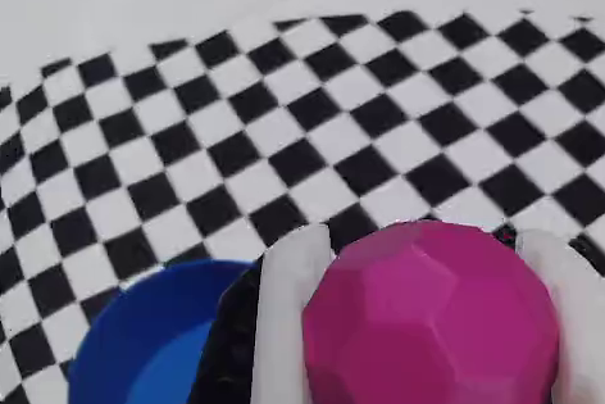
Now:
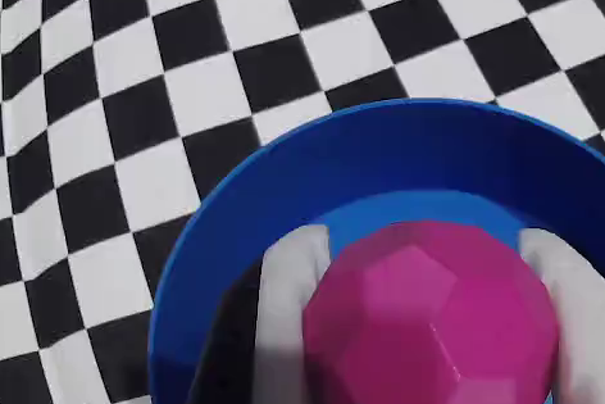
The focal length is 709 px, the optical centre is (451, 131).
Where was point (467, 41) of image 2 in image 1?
[246, 217]
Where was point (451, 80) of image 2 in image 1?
[237, 245]
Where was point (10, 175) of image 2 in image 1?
out of view
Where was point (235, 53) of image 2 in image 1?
[101, 244]
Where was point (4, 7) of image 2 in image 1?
out of view
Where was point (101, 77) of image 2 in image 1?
[22, 267]
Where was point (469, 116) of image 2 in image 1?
[223, 269]
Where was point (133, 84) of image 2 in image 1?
[42, 270]
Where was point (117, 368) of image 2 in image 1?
out of view
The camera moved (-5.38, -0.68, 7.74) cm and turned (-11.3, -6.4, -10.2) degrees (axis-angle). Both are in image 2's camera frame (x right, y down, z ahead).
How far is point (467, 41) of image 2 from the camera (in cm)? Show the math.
Same point in image 1: (246, 217)
Lens distortion: too large to triangulate
Depth by eye ≈ 19.0 cm
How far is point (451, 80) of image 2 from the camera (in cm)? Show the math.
Same point in image 1: (237, 245)
Lens distortion: too large to triangulate
Depth by eye ≈ 18.4 cm
